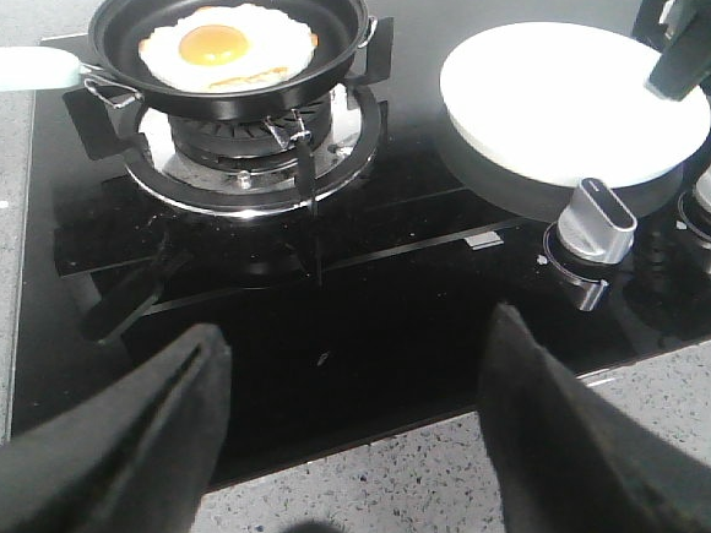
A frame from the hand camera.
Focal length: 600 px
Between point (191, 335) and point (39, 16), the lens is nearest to point (191, 335).
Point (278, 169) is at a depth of 380 millimeters.
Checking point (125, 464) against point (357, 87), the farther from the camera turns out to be point (357, 87).
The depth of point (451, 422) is 289 millimeters.
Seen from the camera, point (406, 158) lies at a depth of 405 millimeters.
